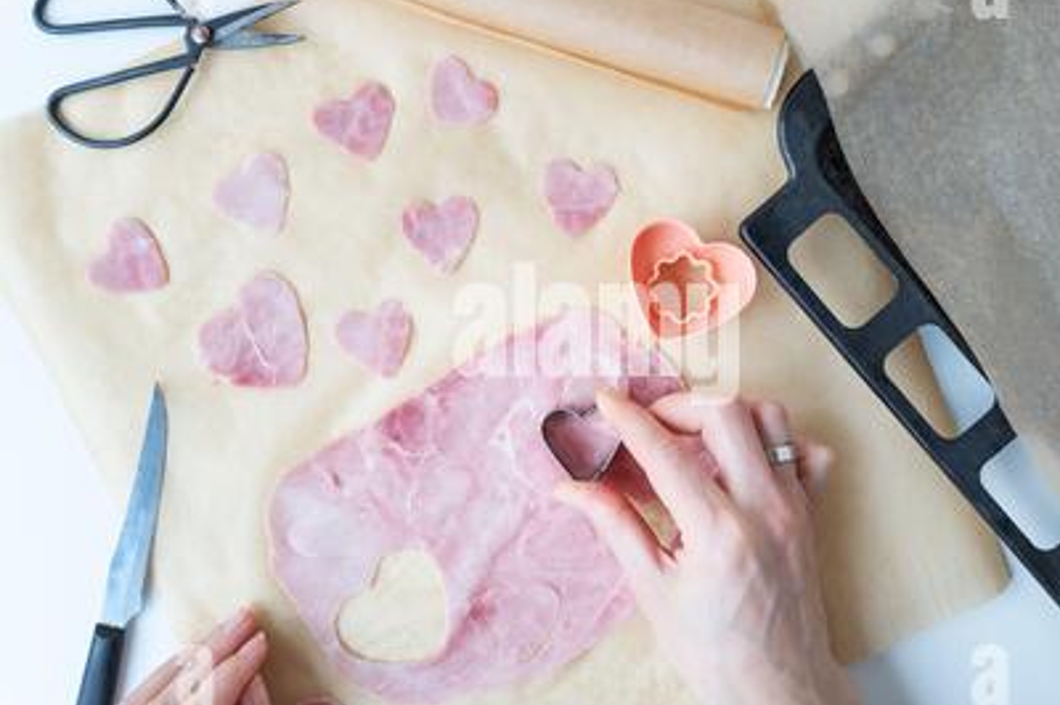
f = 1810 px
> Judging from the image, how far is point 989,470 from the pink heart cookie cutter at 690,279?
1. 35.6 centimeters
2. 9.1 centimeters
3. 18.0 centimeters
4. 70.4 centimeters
3.
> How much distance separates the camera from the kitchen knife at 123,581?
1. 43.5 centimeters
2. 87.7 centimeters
2.
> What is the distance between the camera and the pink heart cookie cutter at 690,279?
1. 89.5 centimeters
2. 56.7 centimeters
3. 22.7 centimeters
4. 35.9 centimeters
1.
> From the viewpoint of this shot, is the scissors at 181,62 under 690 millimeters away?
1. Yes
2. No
2.
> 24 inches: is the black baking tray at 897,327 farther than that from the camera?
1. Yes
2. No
1.
